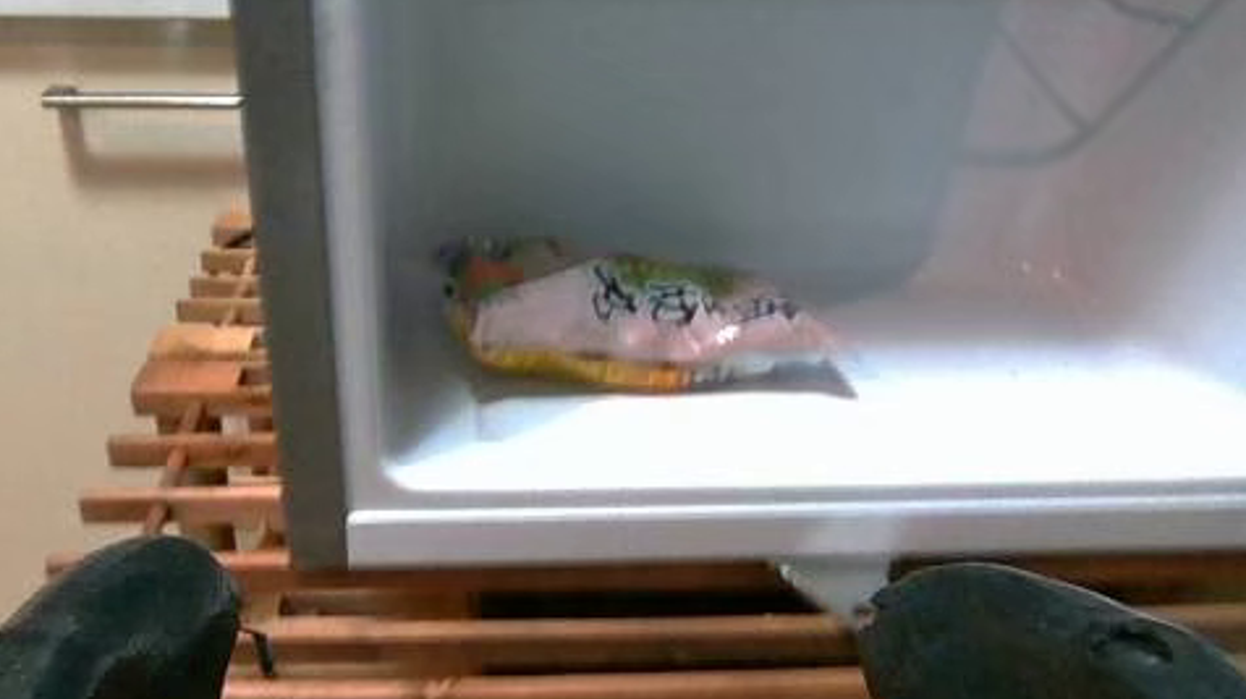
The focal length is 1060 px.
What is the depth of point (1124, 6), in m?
0.48
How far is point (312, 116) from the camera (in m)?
0.31
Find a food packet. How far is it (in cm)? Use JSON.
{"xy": [624, 323], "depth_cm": 43.2}
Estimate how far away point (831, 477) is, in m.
0.40
